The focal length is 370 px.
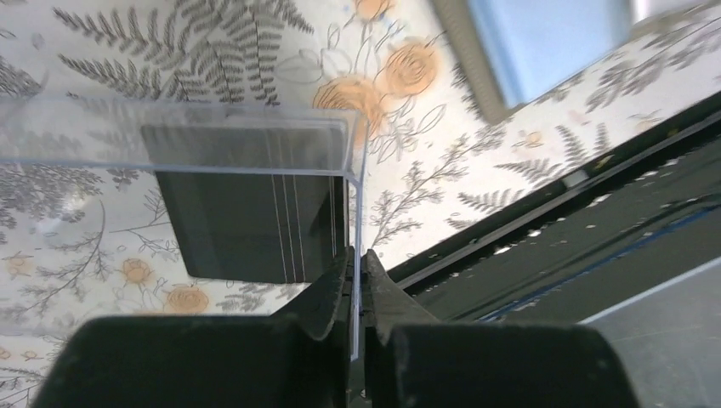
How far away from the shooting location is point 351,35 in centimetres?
18.3

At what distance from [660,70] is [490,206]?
0.124 meters

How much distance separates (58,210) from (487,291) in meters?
0.296

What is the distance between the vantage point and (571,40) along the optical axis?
0.611 feet

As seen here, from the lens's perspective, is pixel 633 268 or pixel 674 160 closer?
pixel 674 160

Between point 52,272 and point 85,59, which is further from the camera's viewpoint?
point 52,272

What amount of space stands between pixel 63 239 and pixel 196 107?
124 millimetres

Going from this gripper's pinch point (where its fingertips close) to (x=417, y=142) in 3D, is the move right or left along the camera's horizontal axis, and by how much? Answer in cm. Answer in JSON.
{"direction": "right", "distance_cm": 3.5}

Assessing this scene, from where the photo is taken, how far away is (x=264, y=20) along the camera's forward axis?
0.572 feet

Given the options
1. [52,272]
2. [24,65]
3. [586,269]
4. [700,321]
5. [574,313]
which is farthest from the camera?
[700,321]

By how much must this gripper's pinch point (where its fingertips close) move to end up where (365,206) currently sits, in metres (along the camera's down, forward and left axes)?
(-0.020, 0.086, -0.004)

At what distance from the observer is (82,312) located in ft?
0.828

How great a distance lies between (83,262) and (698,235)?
44.4 cm

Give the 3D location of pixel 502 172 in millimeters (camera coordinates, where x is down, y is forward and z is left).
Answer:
(-23, 235, -90)

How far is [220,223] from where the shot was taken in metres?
0.178

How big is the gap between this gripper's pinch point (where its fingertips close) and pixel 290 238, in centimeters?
4.4

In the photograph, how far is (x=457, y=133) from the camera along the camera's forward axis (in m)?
0.218

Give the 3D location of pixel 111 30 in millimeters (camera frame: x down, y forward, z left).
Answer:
(-83, 169, 117)

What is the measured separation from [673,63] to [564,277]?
16.3 centimetres

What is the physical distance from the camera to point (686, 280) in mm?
311

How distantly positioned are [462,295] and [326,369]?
256 mm

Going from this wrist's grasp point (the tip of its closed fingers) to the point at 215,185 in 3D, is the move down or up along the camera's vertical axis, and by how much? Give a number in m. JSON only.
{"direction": "up", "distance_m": 0.029}

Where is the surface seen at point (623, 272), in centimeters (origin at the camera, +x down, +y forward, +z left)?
(5.2, 29.3, -21.2)

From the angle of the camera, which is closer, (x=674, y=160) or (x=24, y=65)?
(x=24, y=65)

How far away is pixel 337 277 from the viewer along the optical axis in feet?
0.347

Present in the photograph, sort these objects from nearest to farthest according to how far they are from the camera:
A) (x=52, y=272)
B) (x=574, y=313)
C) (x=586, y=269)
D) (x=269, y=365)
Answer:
(x=269, y=365), (x=52, y=272), (x=586, y=269), (x=574, y=313)

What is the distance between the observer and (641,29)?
0.199 meters
